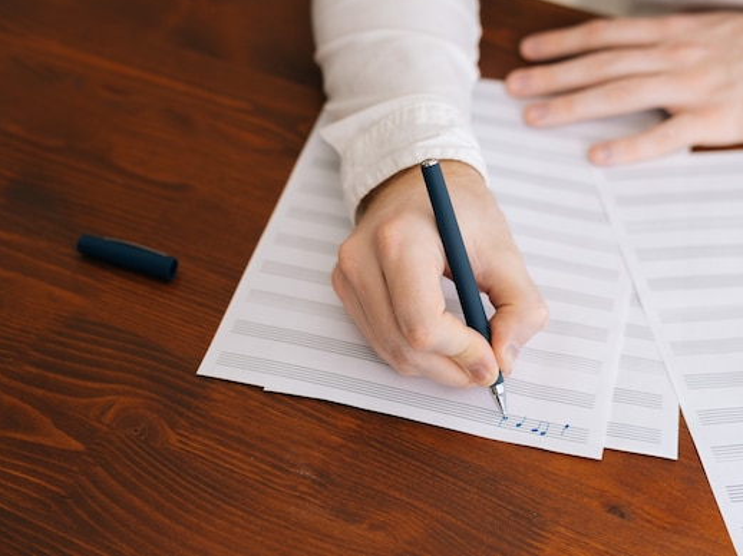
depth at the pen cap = 73.1 cm
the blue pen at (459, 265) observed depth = 67.9 cm
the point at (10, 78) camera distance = 82.5 cm
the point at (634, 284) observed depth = 75.0 cm
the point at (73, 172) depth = 77.7 cm
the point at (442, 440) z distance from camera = 67.6 cm
